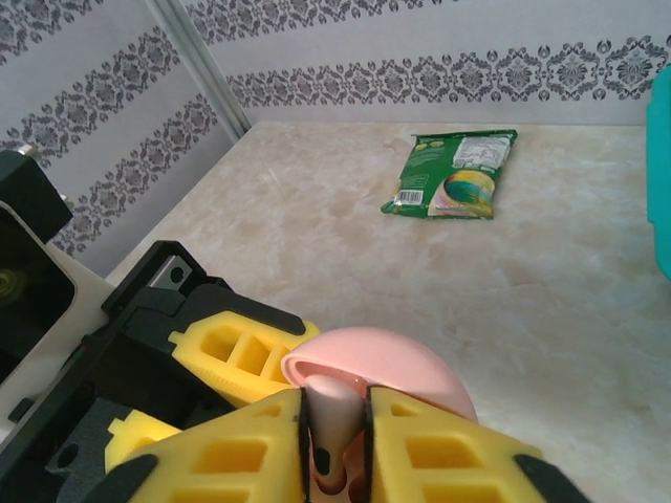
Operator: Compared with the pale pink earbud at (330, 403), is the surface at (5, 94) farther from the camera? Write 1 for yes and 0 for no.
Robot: 1
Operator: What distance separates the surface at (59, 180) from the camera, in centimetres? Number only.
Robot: 66
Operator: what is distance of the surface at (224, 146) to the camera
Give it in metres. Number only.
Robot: 0.89
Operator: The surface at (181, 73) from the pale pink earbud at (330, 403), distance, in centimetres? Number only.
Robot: 84
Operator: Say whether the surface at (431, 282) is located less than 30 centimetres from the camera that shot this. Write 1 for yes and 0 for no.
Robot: 0
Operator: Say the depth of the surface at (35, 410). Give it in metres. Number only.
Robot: 0.12
